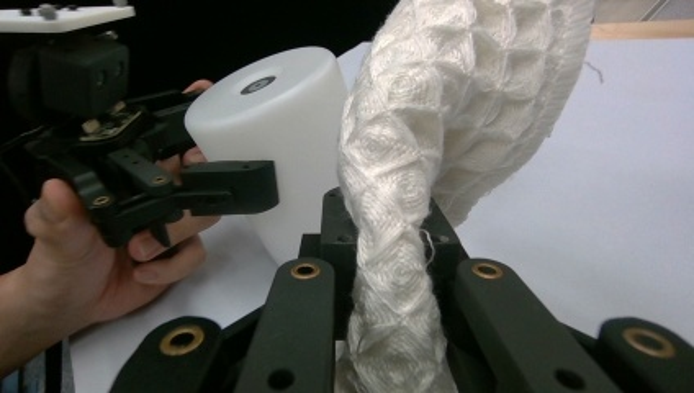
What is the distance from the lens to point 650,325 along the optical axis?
58mm

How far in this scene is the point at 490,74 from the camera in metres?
0.08

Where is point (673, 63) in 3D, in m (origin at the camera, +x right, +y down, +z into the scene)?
(0.253, -0.103, 0.274)

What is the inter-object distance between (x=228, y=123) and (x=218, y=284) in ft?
0.49

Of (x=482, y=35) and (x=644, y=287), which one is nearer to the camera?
(x=482, y=35)

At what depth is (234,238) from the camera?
30.1 cm

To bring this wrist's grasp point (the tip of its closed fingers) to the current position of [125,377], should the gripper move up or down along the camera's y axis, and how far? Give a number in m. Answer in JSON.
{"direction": "down", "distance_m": 0.019}

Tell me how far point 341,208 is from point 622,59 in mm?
337

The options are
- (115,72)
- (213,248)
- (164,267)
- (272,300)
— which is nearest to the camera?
(272,300)

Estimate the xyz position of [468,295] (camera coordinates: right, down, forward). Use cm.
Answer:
(2.3, 1.9, 6.7)

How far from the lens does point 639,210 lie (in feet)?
0.63

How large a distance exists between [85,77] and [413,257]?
6.80 inches

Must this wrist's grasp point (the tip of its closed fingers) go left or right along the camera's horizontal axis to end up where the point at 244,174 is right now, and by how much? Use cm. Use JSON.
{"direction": "left", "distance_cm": 5.3}

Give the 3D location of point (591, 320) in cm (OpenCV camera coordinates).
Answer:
(11.0, 5.6, 15.9)

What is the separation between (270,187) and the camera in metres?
0.16

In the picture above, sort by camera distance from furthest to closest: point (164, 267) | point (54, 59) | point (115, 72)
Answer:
point (164, 267), point (115, 72), point (54, 59)

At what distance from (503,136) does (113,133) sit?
0.581ft

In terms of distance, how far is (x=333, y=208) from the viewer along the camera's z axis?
0.308 ft

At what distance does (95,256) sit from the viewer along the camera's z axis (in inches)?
7.73

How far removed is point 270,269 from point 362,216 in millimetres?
197

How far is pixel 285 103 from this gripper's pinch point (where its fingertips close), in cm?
7.3

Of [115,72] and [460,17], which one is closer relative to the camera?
[460,17]

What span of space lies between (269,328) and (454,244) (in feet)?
0.14

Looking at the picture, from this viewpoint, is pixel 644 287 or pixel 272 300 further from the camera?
pixel 644 287

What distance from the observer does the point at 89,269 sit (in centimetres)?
20.0

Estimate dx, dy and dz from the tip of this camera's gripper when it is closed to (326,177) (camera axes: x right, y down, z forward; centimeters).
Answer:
(-1.9, -1.6, 6.6)

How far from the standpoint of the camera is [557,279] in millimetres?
178
